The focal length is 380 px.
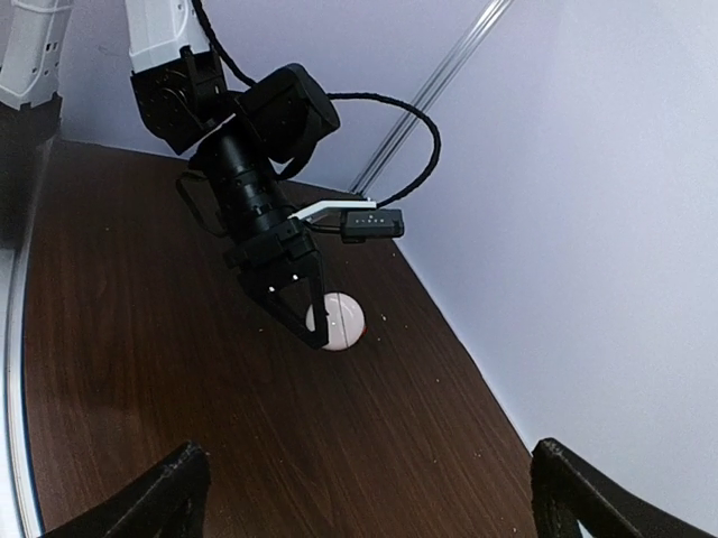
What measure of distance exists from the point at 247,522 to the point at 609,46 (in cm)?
92.5

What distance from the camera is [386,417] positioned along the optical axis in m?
0.484

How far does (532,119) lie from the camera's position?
0.670 metres

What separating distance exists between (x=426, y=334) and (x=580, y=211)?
1.184 feet

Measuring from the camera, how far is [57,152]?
436 mm

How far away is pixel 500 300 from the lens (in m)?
0.700

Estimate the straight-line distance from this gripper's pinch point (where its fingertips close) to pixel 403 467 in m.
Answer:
0.401

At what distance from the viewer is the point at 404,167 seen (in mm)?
892

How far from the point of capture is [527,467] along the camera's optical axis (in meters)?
0.564

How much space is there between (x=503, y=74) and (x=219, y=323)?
735 millimetres

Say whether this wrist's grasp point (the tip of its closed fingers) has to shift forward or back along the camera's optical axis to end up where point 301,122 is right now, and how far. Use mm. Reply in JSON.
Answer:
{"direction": "forward", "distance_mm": 187}

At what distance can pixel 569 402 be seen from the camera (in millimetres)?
583

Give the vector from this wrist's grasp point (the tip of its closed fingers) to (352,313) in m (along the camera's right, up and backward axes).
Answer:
(-0.012, 0.015, -0.233)

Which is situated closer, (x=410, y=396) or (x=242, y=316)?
(x=242, y=316)

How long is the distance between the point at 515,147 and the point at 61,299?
0.783 meters

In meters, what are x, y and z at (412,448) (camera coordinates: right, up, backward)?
(0.064, -0.244, -0.468)

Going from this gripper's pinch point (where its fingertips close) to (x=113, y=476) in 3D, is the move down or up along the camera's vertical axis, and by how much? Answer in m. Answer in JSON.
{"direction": "down", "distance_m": 0.127}

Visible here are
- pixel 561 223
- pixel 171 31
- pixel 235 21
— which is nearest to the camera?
pixel 171 31

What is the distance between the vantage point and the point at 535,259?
65.7cm

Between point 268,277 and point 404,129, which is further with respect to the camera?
point 404,129

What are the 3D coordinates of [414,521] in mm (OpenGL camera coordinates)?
(60, -305, -382)

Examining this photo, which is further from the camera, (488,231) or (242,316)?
(488,231)

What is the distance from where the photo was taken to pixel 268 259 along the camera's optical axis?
0.278m

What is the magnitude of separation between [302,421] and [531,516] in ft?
1.359

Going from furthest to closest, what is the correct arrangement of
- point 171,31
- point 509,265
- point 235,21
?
point 509,265, point 235,21, point 171,31

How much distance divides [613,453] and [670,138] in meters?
0.555

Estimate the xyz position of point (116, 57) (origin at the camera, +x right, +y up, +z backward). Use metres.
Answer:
(-0.402, 0.339, -0.460)
